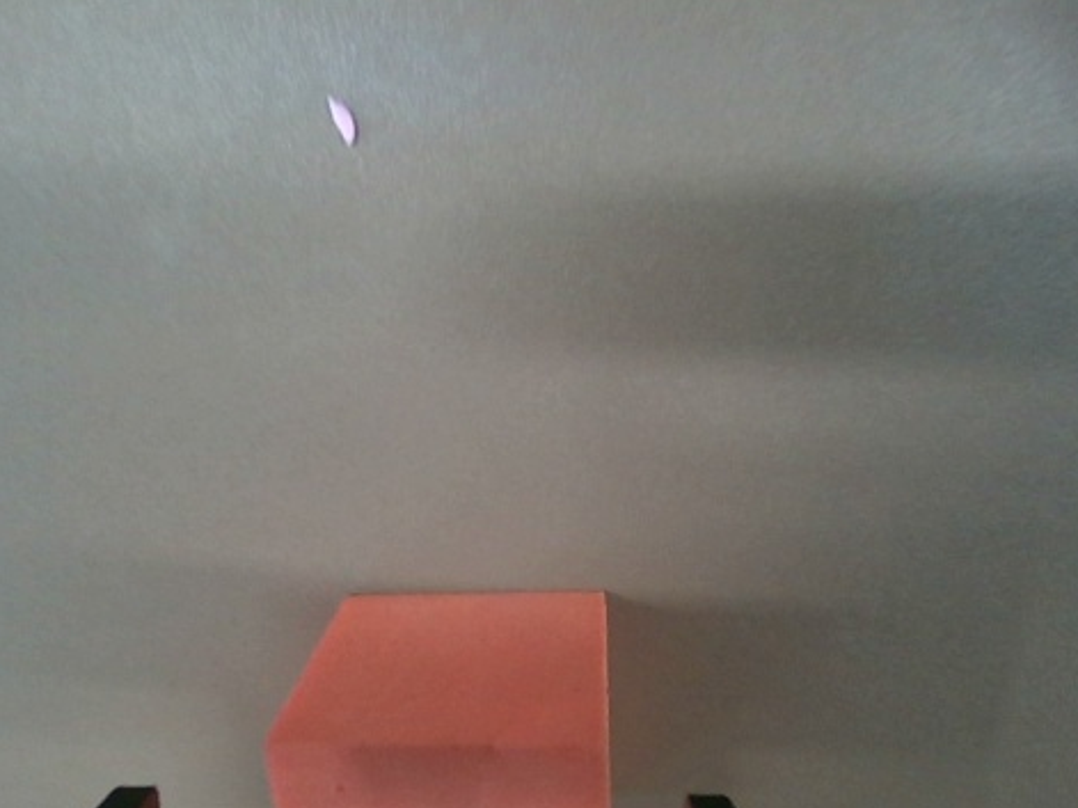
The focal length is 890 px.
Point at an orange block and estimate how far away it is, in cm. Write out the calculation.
Position in the image: (438, 742)
Endpoints: (276, 797), (610, 792)
Span in the image = sqrt((610 - 276)^2 + (797 - 792)^2) = 334 px
True span ≈ 5.8 cm
Depth = focal length * true span / span in the image = 890 * 5.8 / 334 = 15.5 cm
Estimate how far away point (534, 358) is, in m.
0.184
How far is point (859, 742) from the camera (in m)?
0.207
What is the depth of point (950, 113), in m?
0.159
